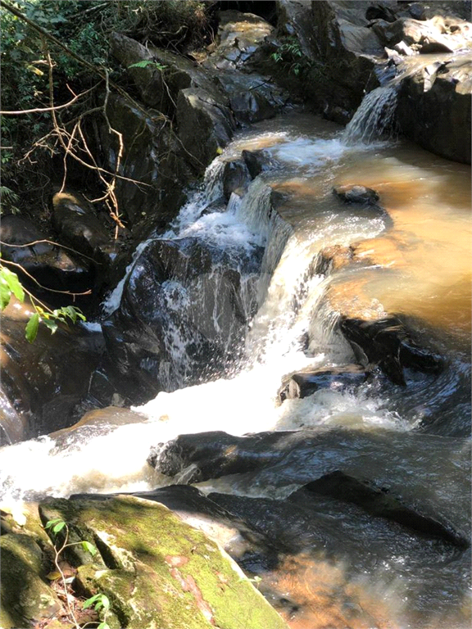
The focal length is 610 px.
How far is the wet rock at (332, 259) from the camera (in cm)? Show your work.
Endpoints: (315, 265), (355, 254)
True size ≈ 39.9 cm
Apparent size = √((355 - 315)² + (265 - 254)²) = 41 px
Depth = focal length · true size / apparent size = 610 · 39.9 / 41 = 593.6 cm
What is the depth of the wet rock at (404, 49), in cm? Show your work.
Endpoints: (396, 43), (412, 55)
True size ≈ 30.4 cm
Apparent size = √((412 - 396)² + (55 - 43)²) = 20 px
Depth = focal length · true size / apparent size = 610 · 30.4 / 20 = 927.2 cm
